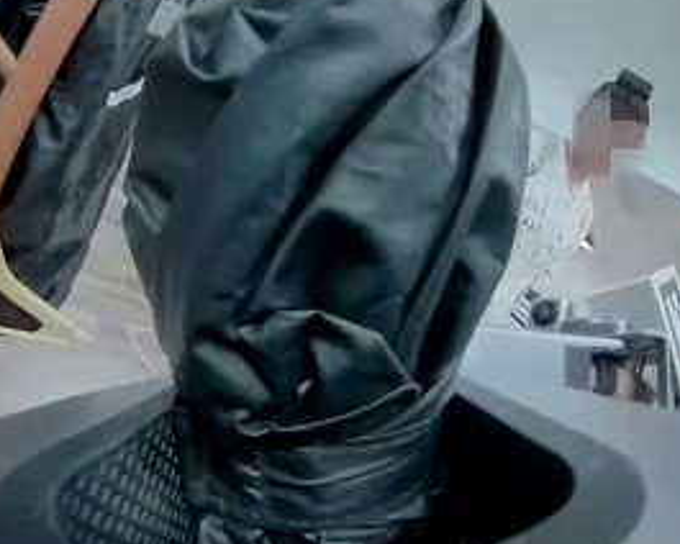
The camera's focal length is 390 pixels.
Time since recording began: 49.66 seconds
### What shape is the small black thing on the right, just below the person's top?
Round

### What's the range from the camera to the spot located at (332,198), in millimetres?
~73 millimetres

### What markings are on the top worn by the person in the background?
It has rows of dark markings that look like printed writing.

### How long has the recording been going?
It has been going for 49.66 seconds.

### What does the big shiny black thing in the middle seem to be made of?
Leather

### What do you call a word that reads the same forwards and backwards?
A palindrome

